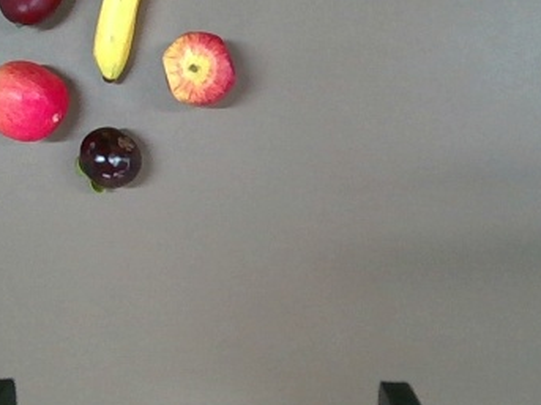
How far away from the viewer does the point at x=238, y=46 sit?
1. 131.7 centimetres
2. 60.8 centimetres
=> 2.
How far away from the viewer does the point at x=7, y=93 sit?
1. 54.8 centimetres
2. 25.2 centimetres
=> 1.
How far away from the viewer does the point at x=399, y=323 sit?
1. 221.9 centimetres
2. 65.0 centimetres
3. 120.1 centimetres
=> 2.
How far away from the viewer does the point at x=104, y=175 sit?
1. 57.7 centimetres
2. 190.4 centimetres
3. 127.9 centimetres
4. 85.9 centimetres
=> 1.
